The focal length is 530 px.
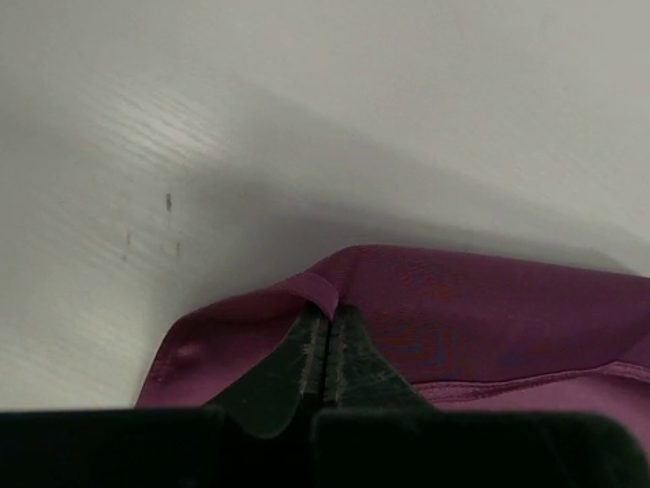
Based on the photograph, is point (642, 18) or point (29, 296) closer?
point (29, 296)

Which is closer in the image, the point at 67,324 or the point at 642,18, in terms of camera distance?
the point at 67,324

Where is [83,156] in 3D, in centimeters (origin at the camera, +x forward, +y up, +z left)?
(22.3, 3.6, 9.9)

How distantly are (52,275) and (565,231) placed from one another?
0.24 m

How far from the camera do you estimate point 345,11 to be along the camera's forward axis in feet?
0.76

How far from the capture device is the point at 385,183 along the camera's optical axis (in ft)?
0.80

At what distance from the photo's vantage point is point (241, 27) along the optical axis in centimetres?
22.6

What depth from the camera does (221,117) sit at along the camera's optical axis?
9.02 inches

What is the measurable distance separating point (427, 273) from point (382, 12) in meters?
0.12

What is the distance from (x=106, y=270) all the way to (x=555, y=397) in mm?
212

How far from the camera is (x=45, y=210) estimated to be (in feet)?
0.73

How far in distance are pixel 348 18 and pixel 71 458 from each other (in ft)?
0.76

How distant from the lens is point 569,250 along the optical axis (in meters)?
0.26

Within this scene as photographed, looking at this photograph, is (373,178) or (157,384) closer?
(157,384)

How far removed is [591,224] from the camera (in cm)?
26.2

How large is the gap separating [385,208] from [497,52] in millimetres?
90

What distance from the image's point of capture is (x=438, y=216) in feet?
0.82

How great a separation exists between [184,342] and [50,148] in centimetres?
9.6

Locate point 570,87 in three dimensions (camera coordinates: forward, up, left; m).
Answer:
(0.251, 0.076, -0.120)

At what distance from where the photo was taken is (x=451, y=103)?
24.4 centimetres

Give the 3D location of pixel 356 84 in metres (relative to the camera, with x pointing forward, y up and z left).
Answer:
(0.236, 0.071, -0.014)
